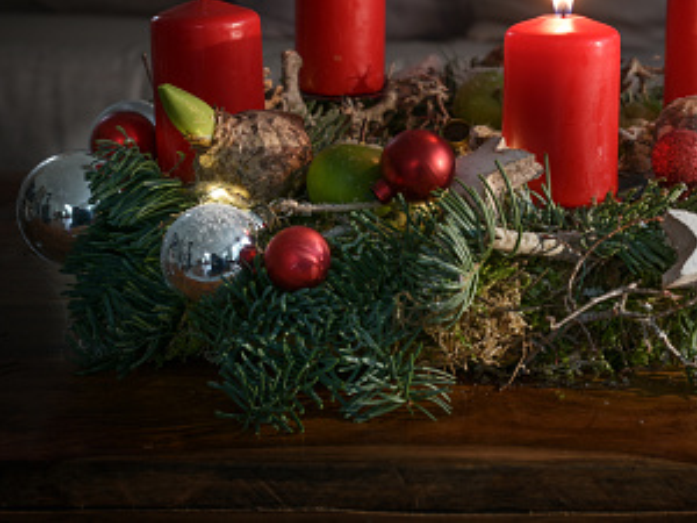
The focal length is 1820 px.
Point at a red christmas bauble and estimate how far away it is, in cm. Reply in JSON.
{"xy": [414, 166], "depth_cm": 97.2}
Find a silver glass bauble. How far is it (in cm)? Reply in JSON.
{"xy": [56, 203], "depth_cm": 110.6}
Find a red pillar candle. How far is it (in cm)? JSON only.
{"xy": [565, 96], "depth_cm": 101.5}
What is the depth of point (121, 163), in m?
1.025
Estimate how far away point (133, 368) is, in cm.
97.1
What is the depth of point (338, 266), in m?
0.954
